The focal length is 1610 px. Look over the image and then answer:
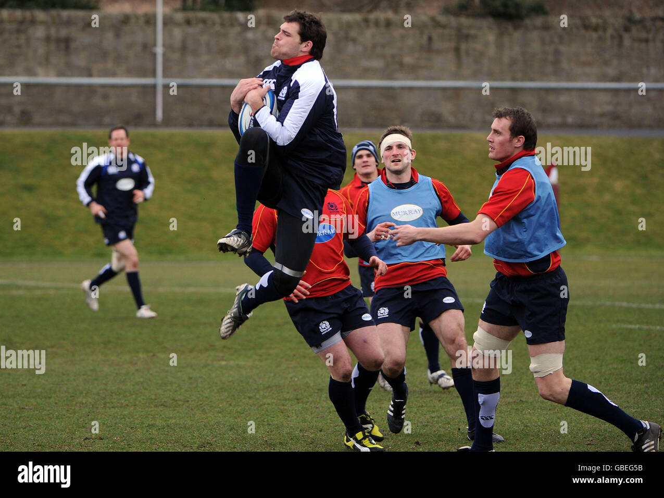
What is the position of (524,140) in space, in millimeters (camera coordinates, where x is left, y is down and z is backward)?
(-1208, -682, -10126)

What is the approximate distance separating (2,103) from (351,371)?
159 ft

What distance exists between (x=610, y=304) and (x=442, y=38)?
39.3m

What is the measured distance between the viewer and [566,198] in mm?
49571

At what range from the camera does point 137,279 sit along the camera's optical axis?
23466mm

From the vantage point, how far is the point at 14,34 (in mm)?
58612

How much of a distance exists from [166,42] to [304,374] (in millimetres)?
44956

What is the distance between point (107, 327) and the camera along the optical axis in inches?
855

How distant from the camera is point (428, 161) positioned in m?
52.2

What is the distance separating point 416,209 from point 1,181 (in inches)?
1377

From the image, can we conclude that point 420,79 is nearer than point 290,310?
No

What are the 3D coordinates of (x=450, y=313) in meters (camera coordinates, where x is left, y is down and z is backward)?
(-0.91, 0.49, -12.31)

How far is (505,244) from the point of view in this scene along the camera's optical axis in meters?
10.0

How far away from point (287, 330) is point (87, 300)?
14.7 ft

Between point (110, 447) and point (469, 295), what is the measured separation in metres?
16.9

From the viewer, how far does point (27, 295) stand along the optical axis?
2768cm

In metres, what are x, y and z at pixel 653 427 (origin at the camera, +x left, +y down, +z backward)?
(-1.99, 1.11, -9.97)

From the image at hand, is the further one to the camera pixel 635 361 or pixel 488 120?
pixel 488 120

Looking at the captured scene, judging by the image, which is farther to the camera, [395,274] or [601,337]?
[601,337]

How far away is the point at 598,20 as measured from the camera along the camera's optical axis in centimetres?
6532

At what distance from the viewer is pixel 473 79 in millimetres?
63163

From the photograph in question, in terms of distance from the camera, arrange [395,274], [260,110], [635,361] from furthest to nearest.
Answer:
[635,361] > [395,274] > [260,110]

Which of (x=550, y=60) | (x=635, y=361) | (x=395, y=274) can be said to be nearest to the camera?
(x=395, y=274)
